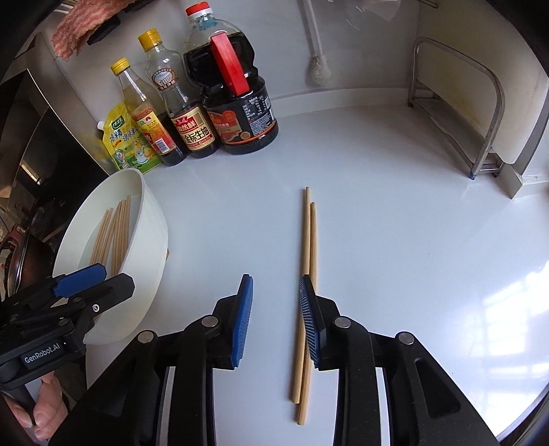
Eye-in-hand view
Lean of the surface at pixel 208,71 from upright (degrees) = 2
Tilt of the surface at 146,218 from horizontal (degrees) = 79
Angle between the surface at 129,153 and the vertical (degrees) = 24
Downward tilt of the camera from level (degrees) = 55
